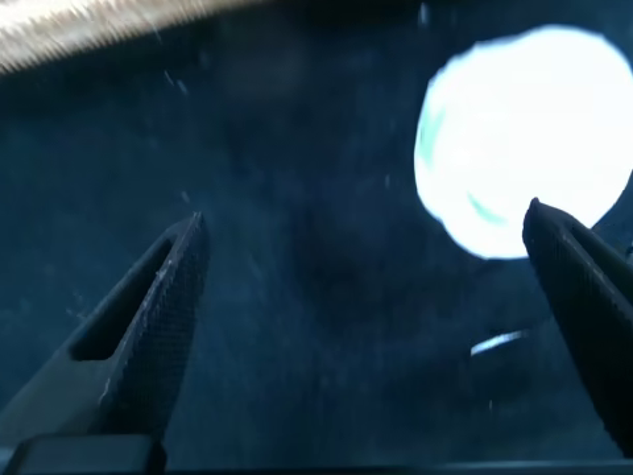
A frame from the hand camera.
the roll near (530, 139) depth value (inches) = 7.2
the spot at (463, 251) depth (inches) = 9.5
the roll near (530, 139) / the spot at (463, 251) distance (inches) = 3.1
the spot at (139, 71) depth value (inches) = 7.5
